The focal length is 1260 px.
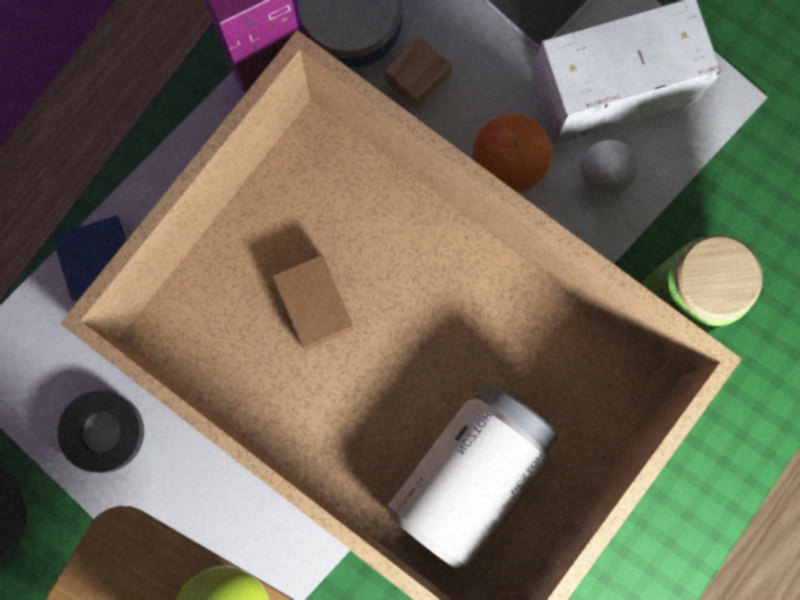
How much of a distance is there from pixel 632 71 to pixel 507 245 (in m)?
0.161

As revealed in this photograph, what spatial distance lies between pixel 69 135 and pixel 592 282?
97.7 centimetres

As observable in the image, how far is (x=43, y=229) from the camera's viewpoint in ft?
5.399

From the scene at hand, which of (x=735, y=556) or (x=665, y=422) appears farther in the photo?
(x=735, y=556)

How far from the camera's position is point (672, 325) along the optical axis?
0.854 m

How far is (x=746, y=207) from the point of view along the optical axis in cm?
99.2

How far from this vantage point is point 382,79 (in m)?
1.001

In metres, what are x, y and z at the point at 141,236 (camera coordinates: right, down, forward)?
(-0.176, -0.043, 0.860)

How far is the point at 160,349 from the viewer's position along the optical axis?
96.7cm

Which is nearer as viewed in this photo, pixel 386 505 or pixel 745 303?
pixel 745 303

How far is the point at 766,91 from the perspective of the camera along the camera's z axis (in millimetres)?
1005

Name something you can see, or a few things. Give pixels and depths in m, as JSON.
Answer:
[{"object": "jar", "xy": [709, 281], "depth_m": 0.847}]

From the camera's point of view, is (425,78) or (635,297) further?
(425,78)

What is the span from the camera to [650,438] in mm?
898

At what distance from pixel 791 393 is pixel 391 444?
31.0cm

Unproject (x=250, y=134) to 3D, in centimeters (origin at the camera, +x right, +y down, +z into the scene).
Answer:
(-10.8, -12.0, 91.3)

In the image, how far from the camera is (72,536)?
952 millimetres

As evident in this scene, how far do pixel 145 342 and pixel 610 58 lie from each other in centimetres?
41.0
